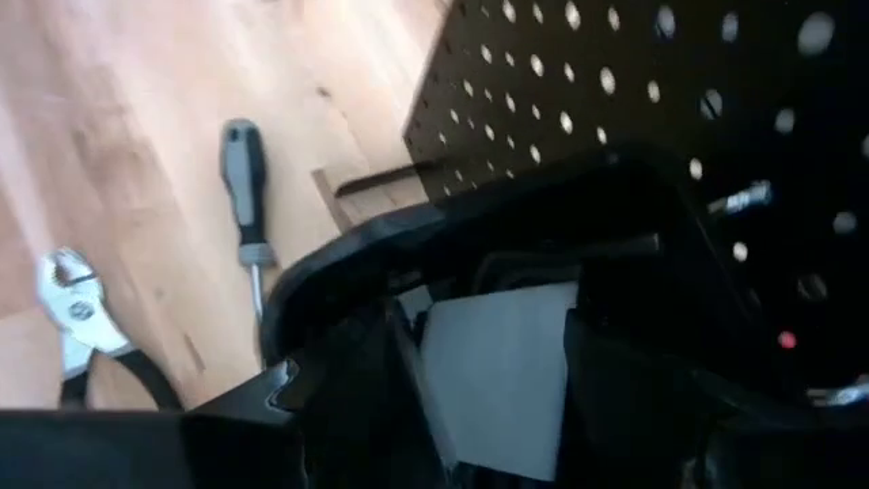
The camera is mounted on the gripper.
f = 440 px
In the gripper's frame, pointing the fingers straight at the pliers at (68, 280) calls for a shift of 0.242 m left and 0.060 m down.
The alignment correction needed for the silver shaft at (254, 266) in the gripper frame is 0.136 m left and 0.062 m down.
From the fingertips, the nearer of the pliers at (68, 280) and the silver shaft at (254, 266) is the silver shaft.
